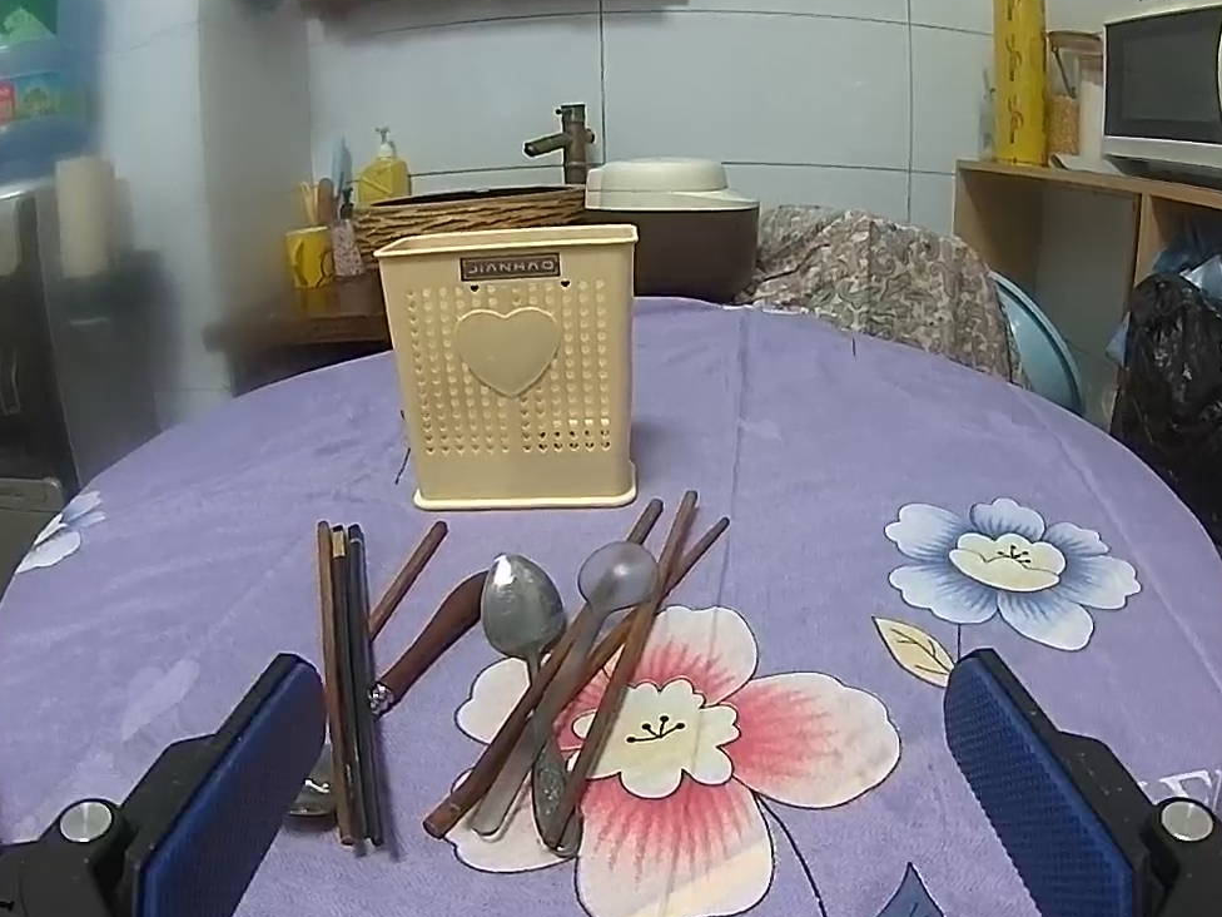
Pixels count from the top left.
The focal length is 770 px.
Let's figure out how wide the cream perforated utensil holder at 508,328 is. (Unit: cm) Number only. 13.0
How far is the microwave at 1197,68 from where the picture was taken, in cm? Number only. 70.5
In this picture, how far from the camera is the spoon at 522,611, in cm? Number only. 32.4
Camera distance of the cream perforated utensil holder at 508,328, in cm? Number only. 40.7
